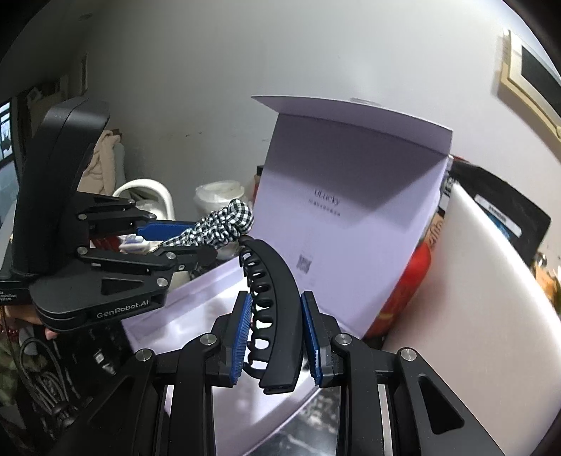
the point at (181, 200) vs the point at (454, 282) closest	The point at (454, 282)
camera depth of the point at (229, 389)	0.211 m
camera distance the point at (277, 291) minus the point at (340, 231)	-0.119 m
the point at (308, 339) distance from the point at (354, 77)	0.442 m
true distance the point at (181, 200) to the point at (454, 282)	0.843 m
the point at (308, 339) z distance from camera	0.088 m
